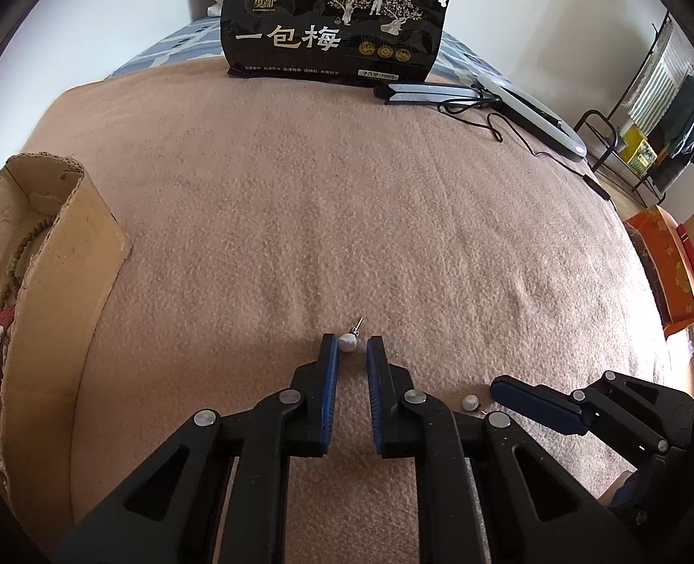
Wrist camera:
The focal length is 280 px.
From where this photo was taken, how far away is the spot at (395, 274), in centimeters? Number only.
14.8
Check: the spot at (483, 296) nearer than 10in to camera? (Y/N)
Y.
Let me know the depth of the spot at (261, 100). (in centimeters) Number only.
20.8
